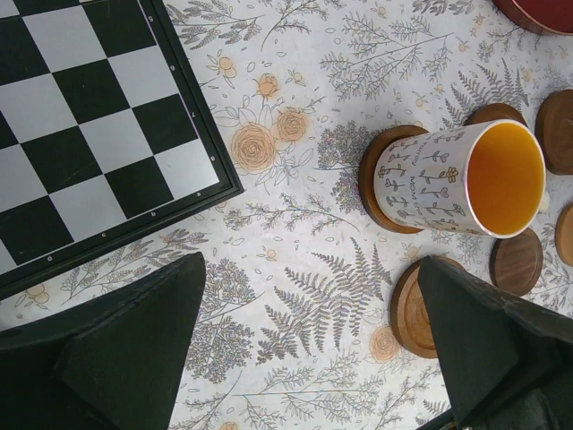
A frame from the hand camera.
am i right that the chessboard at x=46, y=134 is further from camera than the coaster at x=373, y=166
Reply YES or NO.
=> NO
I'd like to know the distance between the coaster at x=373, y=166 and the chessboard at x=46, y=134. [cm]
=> 26.0 centimeters
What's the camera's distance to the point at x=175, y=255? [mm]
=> 316 millimeters
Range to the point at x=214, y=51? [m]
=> 0.318 meters
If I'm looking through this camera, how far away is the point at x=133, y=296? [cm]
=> 10.1 centimeters
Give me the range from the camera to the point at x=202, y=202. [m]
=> 0.301 meters
